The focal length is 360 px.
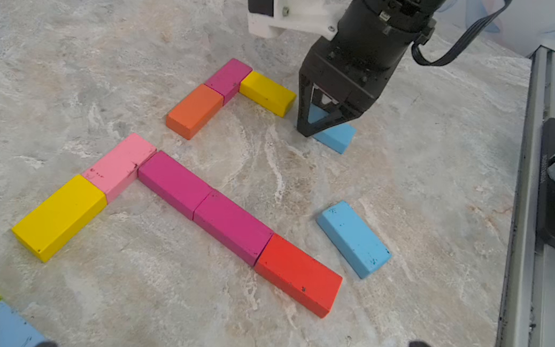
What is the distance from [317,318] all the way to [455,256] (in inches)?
5.75

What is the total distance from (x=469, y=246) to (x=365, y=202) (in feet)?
0.320

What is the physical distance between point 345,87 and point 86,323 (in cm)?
25.1

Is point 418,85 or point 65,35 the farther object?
point 418,85

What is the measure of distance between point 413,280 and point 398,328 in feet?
0.141

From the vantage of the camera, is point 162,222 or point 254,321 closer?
point 254,321

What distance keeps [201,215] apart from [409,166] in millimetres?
230

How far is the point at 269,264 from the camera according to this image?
0.273 m

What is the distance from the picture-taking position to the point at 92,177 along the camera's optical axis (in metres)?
0.274

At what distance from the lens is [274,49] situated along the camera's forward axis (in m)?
0.461

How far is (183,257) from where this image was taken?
0.897 ft

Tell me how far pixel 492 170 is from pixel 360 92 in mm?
214

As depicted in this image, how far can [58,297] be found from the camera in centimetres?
23.4

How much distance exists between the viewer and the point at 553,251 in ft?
1.225

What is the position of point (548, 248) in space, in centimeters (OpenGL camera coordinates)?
(24.9, -6.3, -37.4)

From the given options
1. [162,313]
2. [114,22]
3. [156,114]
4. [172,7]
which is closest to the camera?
[162,313]

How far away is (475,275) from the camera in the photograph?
0.335m

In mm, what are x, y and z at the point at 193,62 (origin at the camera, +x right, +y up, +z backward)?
(-101, 122, -408)

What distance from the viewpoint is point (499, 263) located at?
0.349 meters

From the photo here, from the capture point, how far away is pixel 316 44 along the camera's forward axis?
30.0 cm

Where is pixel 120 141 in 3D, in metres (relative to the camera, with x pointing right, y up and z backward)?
(-0.148, 0.028, -0.319)

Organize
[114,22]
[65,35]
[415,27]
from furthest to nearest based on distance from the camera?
[114,22]
[65,35]
[415,27]

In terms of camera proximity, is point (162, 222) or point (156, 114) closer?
point (162, 222)
